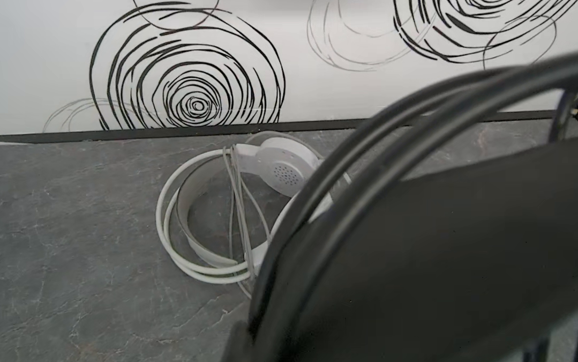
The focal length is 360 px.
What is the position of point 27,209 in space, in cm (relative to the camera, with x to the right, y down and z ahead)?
(-35.4, 3.5, 46.6)

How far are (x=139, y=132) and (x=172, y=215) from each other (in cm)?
18.0

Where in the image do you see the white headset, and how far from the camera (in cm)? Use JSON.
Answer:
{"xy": [280, 167], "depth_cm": 48.7}

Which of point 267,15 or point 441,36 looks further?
point 441,36

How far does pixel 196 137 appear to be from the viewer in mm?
578

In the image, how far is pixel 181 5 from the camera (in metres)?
0.467

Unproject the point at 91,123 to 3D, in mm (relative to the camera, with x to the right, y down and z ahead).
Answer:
(-335, -91, 576)

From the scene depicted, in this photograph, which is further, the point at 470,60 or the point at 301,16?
the point at 470,60

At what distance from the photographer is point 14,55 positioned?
46.9 centimetres

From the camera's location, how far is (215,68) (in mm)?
551

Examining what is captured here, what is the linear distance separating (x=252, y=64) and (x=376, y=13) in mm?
205

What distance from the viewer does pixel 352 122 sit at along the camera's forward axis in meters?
0.661

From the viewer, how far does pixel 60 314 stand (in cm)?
40.5

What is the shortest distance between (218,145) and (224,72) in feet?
0.365

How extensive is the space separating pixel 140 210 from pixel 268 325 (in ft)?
1.516

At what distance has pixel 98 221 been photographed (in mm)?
471

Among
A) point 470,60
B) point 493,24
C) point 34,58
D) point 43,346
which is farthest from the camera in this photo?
point 470,60

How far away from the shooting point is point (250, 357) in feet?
0.268

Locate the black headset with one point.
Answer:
[502, 250]
